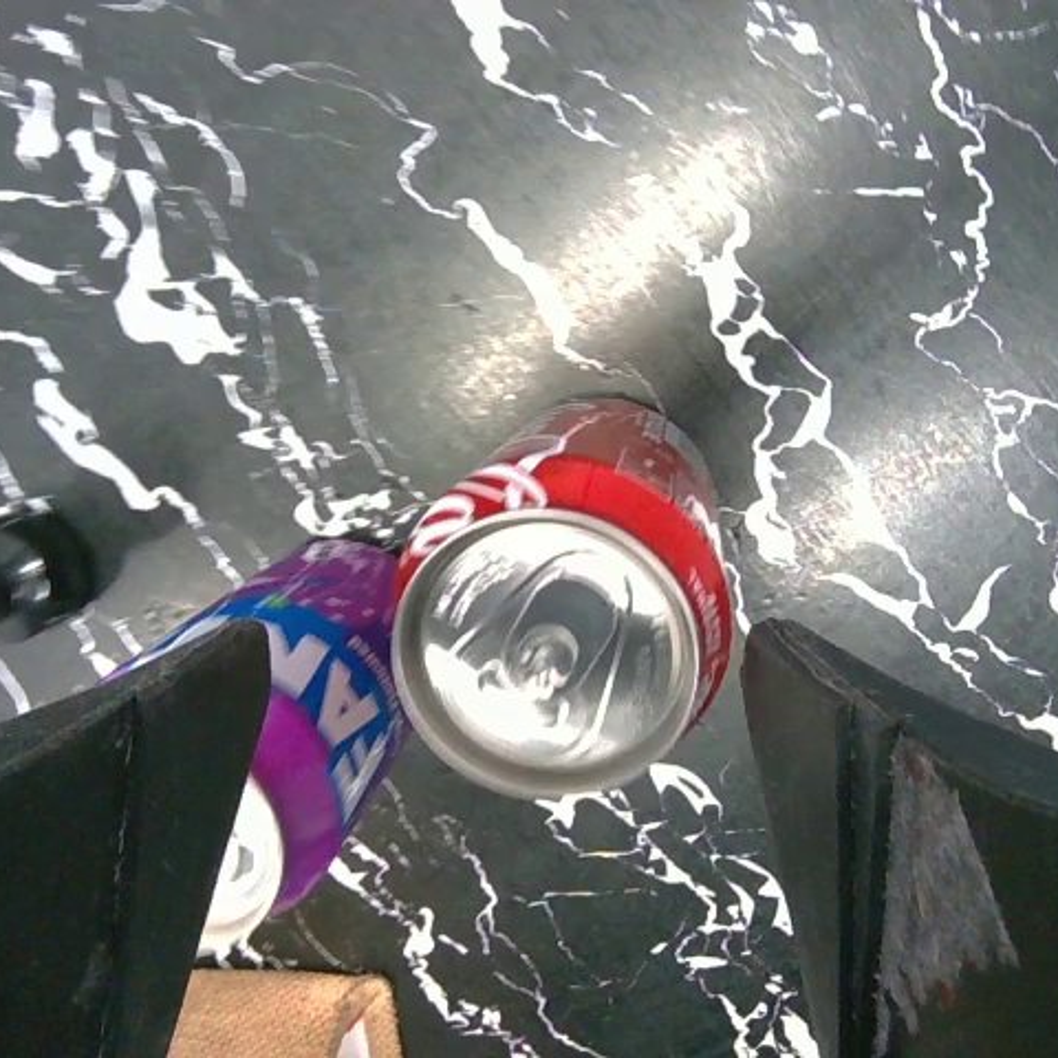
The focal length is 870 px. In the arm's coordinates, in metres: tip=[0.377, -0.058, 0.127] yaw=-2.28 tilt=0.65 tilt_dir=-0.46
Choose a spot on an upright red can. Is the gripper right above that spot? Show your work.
Upright red can: at (565, 629)
Spot straight below the gripper: (508, 633)
Offset right in the image ≈ 0.010 m
Offset up in the image ≈ 0.001 m
Image right, in the arm's axes = (cos(yaw), sin(yaw)) = (cos(-2.28), sin(-2.28)) = (-0.651, -0.759)
Image up, in the arm's axes = (-sin(yaw), cos(yaw)) = (0.759, -0.651)
Move = offset right × image right + offset up × image up = 0.010 × (-0.651, -0.759) + 0.001 × (0.759, -0.651) = (-0.006, -0.008) m
Target = tip + move = (0.377, -0.058) + (-0.006, -0.008) = (0.371, -0.066) m
Length of the move = √((-0.006)² + (-0.008)²) = 0.010 m
Lined up (within 0.02 m)? 0.010 < 0.02, so yes
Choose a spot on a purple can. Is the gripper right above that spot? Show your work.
Purple can: at (300, 706)
Spot straight below the gripper: (508, 633)
Offset right in the image ≈ -0.050 m
Offset up in the image ≈ -0.028 m
Image right, in the arm's axes = (cos(yaw), sin(yaw)) = (cos(-2.28), sin(-2.28)) = (-0.651, -0.759)
Image up, in the arm's axes = (-sin(yaw), cos(yaw)) = (0.759, -0.651)
Move = offset right × image right + offset up × image up = -0.050 × (-0.651, -0.759) + (-0.028) × (0.759, -0.651) = (0.011, 0.056) m
Target = tip + move = (0.377, -0.058) + (0.011, 0.056) = (0.388, -0.002) m
Length of the move = √(0.011² + 0.056²) = 0.057 m
Lined up (within 0.02 m)? 0.057 ≥ 0.02, so no
